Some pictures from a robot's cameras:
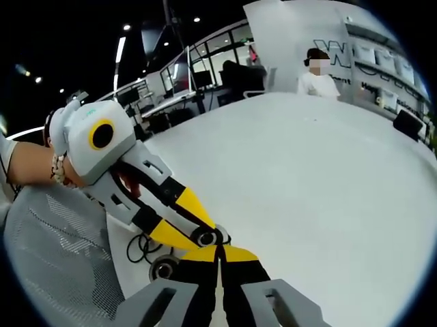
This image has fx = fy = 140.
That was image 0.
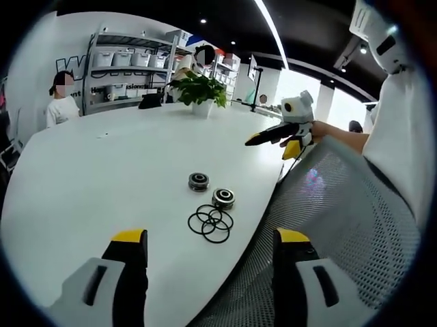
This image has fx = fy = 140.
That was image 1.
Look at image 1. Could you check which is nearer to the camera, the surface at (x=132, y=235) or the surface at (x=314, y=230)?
surface at (x=132, y=235)

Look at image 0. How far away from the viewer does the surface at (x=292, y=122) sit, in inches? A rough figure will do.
15

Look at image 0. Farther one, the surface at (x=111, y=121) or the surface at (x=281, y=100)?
surface at (x=281, y=100)

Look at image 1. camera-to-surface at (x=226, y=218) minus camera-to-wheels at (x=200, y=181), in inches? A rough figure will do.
-2

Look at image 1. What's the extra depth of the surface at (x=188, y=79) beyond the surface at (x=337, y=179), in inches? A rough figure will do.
26

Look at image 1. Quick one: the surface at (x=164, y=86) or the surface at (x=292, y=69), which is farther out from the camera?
surface at (x=292, y=69)

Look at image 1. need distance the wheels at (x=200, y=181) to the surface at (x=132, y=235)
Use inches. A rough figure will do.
8

